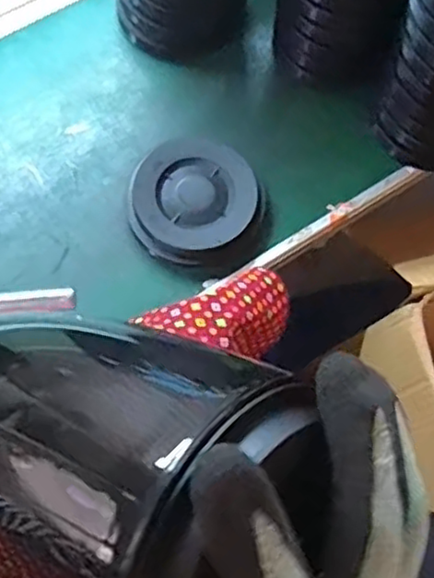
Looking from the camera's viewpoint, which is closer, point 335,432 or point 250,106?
point 335,432

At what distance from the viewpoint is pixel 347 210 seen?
24.90 inches

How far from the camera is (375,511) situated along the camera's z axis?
0.21 metres

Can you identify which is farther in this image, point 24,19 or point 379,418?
point 24,19

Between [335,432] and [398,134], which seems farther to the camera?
[398,134]

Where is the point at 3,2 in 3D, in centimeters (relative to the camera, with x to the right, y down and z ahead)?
(-21.2, -28.3, 68.5)

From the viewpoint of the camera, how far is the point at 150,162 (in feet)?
2.02

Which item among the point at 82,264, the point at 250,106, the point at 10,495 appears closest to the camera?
the point at 10,495

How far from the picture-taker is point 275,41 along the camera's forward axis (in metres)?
0.68

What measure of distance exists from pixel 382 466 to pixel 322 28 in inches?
20.74

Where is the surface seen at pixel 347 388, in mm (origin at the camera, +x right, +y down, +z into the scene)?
(42, 32, 215)

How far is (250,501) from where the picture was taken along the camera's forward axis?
17.4 cm

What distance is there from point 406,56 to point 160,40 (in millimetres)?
246

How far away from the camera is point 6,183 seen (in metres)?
0.62

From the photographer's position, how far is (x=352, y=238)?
3.309 feet

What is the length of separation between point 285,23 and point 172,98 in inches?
5.08

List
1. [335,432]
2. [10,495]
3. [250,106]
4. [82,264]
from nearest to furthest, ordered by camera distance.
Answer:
[335,432] < [10,495] < [82,264] < [250,106]

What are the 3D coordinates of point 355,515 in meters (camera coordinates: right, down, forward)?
(0.043, 0.071, 0.208)

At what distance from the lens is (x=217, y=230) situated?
23.45 inches

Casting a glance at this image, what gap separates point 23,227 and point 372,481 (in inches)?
18.88

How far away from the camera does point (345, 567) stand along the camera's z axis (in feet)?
0.68

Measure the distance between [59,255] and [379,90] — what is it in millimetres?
338

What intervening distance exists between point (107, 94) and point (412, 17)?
0.28 meters
